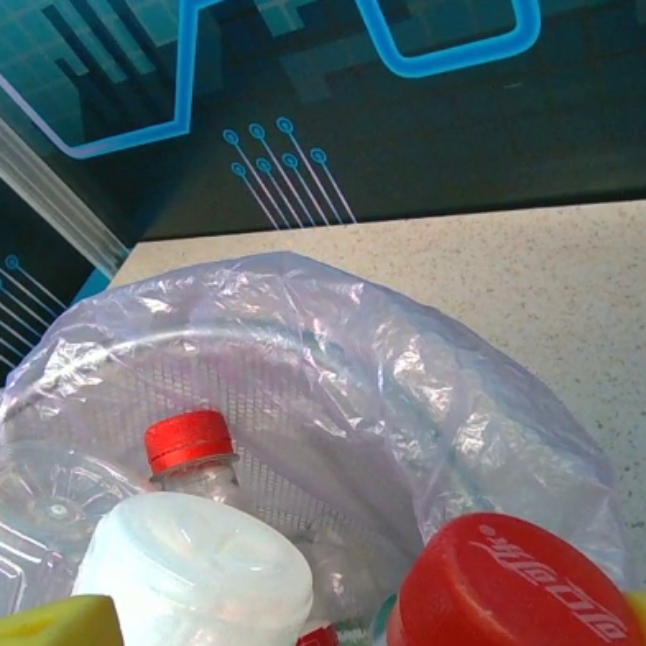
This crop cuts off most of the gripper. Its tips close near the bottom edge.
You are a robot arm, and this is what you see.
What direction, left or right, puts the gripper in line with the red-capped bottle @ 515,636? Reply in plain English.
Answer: That's right.
